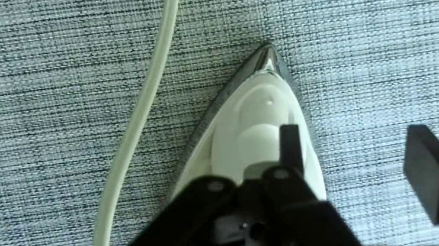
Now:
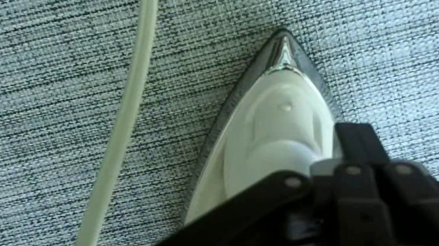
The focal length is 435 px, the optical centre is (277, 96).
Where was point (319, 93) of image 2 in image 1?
[295, 96]
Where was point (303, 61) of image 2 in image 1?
[283, 69]
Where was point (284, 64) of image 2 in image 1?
[267, 70]
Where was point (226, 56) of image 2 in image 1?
[219, 60]
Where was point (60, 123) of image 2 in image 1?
[69, 104]
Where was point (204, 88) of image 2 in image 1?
[197, 86]
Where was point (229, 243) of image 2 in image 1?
on the gripper
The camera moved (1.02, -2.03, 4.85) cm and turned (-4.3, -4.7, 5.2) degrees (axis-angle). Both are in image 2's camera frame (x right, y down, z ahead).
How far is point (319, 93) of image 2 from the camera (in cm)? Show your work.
Match in image 1: (295, 96)
Lens distortion: small
Corrected for the turn = (295, 96) rotated by (4.3, 4.7, -5.2) degrees = (329, 60)
Parallax in y = 60 - 93 = -33 px
Pixels from centre = 60 - 96 = -36 px
Depth = (focal length * move down - pixels from centre * move ahead) / parallax = (435 * (-2.03) - (-36) * 4.85) / (-33) = (-883.05 - (-174.6)) / (-33) = -708.45 / (-33) = 21.5 cm
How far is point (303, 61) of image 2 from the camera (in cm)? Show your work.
Match in image 1: (283, 69)
Lens distortion: small
Corrected for the turn = (283, 69) rotated by (4.3, 4.7, -5.2) degrees = (315, 34)
Parallax in y = 34 - 61 = -27 px
Pixels from centre = 34 - 96 = -62 px
Depth = (focal length * move down - pixels from centre * move ahead) / parallax = (435 * (-2.03) - (-62) * 4.85) / (-27) = (-883.05 - (-300.7)) / (-27) = -582.35 / (-27) = 21.6 cm
